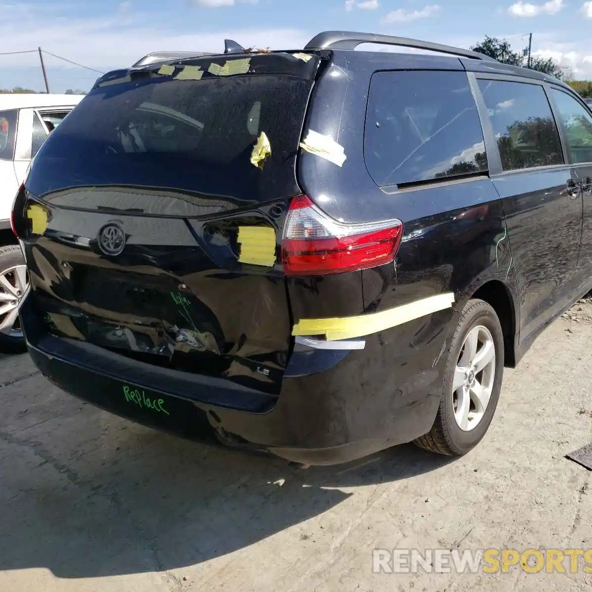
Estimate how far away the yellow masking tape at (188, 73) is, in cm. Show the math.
Endpoints: (177, 74), (202, 74)
True size: about 10.9 cm
Size in the image = 202 - 177 = 25 px
Focal length: about 620 px
Distance = focal length * true size / size in the image = 620 * 10.9 / 25 = 270.3 cm
